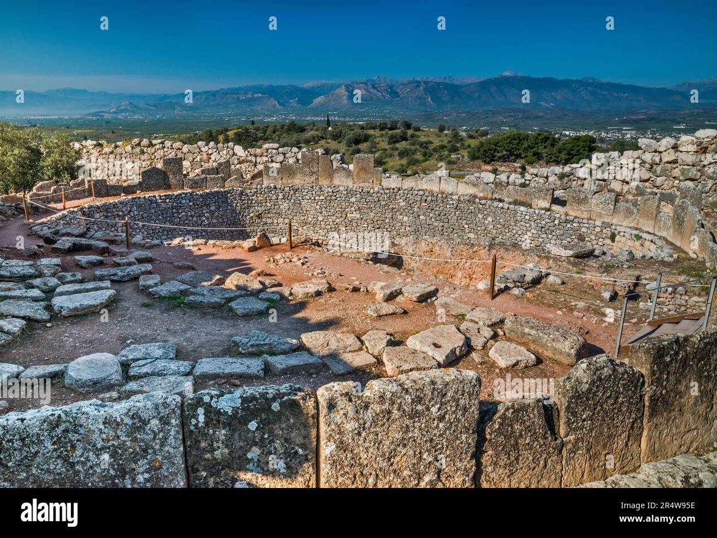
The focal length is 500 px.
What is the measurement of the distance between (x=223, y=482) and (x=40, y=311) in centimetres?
612

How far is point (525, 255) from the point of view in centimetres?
1211

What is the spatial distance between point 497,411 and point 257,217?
18347 mm

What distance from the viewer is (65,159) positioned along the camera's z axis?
23299 mm

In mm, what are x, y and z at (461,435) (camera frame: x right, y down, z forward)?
(777, 1259, 3806)

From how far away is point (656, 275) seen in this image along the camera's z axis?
33.5 feet

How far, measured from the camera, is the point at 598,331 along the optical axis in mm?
8465

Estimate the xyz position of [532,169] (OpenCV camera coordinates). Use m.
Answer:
(7.89, -4.50, 22.73)

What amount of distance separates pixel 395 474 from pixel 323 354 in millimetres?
3531

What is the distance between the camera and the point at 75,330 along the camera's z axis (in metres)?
7.74

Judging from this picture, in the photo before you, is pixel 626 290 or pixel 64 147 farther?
pixel 64 147

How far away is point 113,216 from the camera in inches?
700

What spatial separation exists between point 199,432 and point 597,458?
3.34 metres

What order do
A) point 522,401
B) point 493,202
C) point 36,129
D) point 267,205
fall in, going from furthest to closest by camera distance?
point 36,129 > point 267,205 > point 493,202 > point 522,401

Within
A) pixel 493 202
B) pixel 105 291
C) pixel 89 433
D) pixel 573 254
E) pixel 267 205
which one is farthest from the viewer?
pixel 267 205

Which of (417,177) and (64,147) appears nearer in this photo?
(417,177)

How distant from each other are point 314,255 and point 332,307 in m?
5.54

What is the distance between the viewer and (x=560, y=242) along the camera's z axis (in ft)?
51.5

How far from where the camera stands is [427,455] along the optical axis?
148 inches

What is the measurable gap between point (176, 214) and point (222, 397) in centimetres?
1730

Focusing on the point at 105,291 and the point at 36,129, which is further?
the point at 36,129

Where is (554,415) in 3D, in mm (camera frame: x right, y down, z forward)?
(1640, 1224, 4197)

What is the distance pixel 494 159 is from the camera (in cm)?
3129
